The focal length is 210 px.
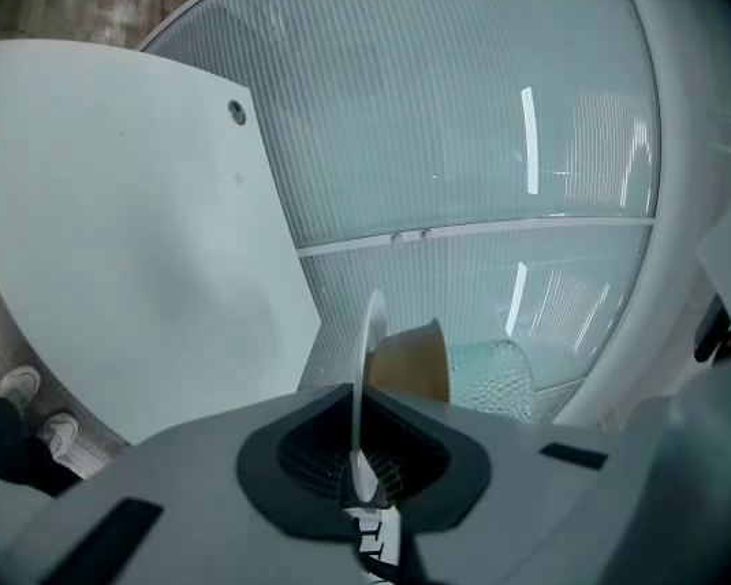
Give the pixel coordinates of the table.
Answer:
(125, 243)

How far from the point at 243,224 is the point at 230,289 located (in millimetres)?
146

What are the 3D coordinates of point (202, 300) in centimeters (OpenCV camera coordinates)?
(-26.2, 1.3, 27.9)

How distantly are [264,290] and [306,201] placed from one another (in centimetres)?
32.9

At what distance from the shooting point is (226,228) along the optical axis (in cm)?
33.7

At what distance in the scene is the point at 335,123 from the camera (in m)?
0.478

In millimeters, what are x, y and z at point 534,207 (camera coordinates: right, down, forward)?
(567, -283, 550)

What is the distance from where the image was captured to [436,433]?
0.062 m

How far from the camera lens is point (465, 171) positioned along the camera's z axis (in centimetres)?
52.6

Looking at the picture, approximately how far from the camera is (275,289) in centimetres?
49.5

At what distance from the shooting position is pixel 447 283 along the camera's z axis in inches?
28.46

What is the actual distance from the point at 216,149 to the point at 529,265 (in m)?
0.991

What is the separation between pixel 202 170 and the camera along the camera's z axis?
0.889ft

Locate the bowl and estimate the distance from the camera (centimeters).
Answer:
(411, 364), 11.0 centimeters

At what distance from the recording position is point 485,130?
45.2 cm

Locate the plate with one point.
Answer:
(364,349)

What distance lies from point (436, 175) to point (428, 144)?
0.094 m

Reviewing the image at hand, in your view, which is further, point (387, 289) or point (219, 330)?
point (387, 289)

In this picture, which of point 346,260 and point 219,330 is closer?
point 219,330

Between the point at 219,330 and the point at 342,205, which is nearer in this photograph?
the point at 219,330
